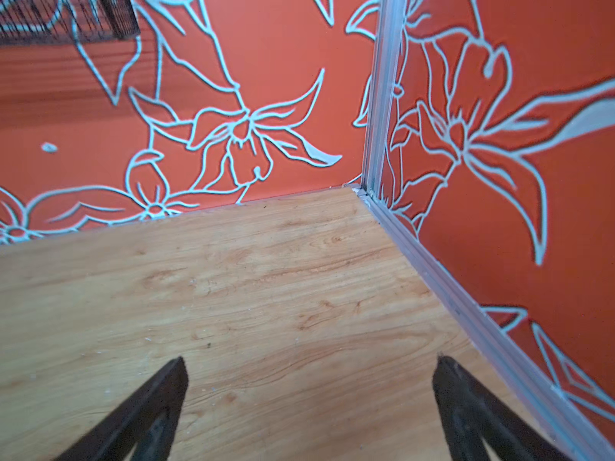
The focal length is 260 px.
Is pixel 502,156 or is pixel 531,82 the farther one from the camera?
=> pixel 502,156
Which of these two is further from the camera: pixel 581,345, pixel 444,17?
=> pixel 444,17
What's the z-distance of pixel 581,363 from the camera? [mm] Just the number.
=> 264
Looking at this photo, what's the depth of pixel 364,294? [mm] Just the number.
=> 343
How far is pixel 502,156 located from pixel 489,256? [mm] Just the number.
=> 122
